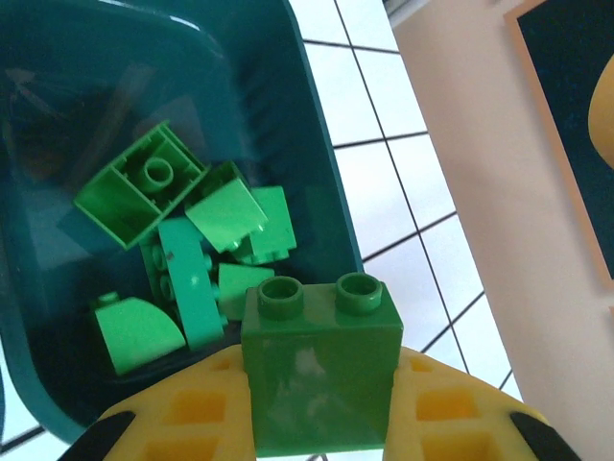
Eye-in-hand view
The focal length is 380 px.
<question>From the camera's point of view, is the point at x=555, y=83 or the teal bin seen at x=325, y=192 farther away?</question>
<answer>The point at x=555, y=83 is deeper.</answer>
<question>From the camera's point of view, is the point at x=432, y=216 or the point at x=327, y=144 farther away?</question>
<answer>The point at x=432, y=216 is deeper.</answer>
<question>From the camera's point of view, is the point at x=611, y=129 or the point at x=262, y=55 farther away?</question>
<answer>The point at x=611, y=129 is deeper.</answer>
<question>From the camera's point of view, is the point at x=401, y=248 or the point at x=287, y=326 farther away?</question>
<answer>The point at x=401, y=248 is deeper.</answer>
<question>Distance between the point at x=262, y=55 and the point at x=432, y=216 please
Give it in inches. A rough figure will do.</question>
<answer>Close to 10 inches.</answer>
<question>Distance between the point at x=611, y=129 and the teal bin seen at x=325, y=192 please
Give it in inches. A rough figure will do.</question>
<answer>Around 13 inches, point to point.</answer>
